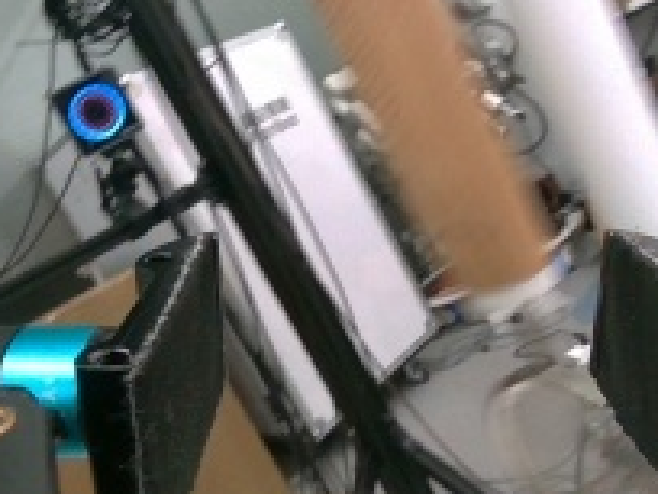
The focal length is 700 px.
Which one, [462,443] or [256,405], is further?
[256,405]

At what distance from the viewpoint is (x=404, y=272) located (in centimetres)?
275.9

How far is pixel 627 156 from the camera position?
0.140m

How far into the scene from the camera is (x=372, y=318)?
2559 mm

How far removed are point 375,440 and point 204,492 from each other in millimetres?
812

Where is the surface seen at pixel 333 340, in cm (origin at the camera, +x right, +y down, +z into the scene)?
(1.1, 19.8, 147.8)

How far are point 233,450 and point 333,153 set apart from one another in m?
1.135

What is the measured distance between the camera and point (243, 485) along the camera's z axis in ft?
7.118

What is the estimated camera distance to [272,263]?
57.68 inches

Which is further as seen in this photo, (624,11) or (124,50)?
(624,11)

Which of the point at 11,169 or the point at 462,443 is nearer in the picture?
the point at 462,443

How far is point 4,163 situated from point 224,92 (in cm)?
156.4

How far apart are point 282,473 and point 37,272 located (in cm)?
131.9

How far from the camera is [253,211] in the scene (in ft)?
4.757

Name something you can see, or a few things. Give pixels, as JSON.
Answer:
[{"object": "brown sleeve", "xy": [398, 82]}]

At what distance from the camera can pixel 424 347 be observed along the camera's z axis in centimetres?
279.0

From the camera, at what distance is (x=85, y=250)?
1300 mm

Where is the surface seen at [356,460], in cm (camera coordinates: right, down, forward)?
(6.1, 46.9, 153.7)
